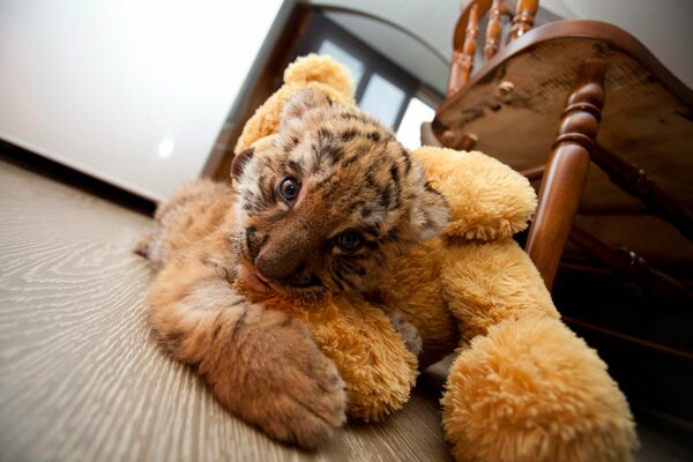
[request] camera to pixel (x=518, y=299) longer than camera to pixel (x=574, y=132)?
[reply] no
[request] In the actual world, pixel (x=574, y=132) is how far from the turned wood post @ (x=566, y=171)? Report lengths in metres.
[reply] ~0.050 metres
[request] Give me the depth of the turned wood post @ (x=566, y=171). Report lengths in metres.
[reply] ~0.475 metres
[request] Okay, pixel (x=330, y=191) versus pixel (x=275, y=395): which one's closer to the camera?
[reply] pixel (x=275, y=395)
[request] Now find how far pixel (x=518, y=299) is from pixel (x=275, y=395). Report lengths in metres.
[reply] ~0.232 metres
